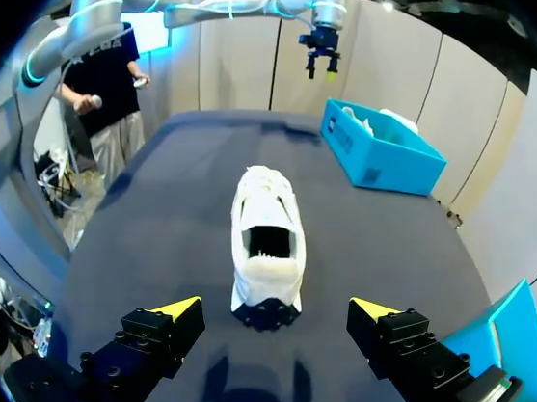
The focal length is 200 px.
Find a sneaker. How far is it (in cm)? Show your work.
Pixel: (268, 219)
Edge pixels: (232, 247), (305, 247)
Apparent span = 305 - 232 = 73 px
Actual span ~ 8.4 cm
Depth = focal length * actual span / apparent span = 200 * 8.4 / 73 = 23.0 cm
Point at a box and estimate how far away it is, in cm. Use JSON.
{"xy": [394, 159], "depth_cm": 42.1}
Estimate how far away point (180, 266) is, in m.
0.29
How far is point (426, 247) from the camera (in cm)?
37.6
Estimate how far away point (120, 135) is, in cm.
79.2
